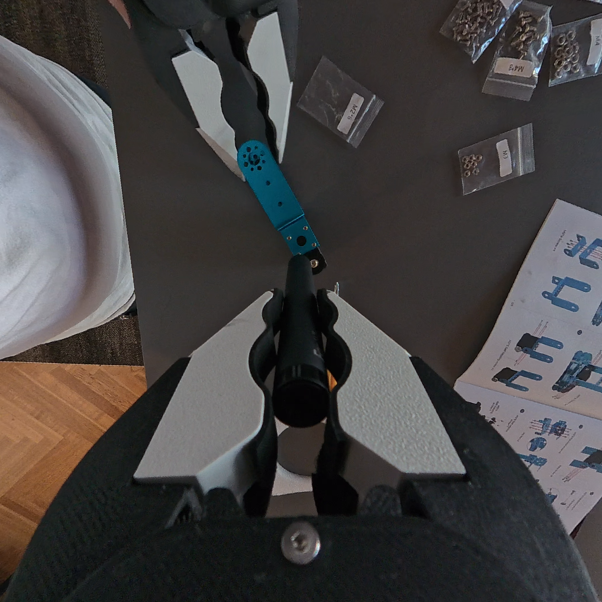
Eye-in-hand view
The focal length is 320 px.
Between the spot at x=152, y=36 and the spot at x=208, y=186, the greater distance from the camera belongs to the spot at x=208, y=186.
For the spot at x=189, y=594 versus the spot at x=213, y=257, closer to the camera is the spot at x=189, y=594.
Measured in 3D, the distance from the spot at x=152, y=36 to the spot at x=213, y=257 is 17 cm.
